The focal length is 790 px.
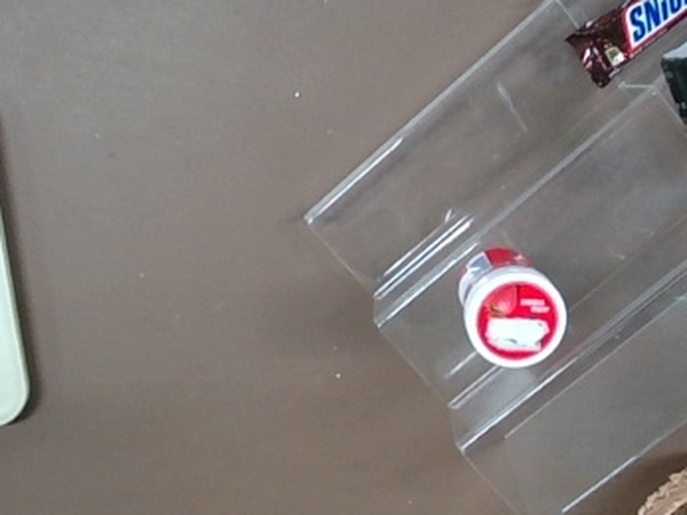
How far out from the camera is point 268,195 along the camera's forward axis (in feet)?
1.865

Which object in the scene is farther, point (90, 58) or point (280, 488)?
point (280, 488)

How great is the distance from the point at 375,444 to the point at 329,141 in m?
0.231

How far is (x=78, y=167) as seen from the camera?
1.888ft

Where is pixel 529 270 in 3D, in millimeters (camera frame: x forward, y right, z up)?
(378, 91, -6)

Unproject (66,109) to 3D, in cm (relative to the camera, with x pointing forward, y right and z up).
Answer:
(56.7, -18.6, 9.9)

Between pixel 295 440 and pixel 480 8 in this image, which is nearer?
pixel 480 8

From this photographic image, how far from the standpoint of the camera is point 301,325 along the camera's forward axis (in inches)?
23.03

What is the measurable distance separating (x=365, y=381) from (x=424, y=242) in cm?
11.5

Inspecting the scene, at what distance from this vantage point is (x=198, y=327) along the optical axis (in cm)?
59.2

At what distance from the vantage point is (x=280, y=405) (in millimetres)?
600

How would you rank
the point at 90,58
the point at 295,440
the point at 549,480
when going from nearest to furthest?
the point at 549,480, the point at 90,58, the point at 295,440

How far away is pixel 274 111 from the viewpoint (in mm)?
556

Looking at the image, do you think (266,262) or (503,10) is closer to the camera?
(503,10)

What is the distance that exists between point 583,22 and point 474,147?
0.108 metres

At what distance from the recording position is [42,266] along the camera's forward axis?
59.3 cm

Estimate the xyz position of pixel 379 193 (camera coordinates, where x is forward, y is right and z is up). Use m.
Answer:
(0.559, 0.026, 0.045)

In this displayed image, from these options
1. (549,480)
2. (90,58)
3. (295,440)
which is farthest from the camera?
(295,440)

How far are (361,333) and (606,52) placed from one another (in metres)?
0.260

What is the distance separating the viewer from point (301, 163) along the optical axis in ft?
1.843

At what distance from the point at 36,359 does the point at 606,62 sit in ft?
1.481

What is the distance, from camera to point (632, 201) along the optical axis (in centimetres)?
54.9

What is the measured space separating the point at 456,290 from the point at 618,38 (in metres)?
0.192
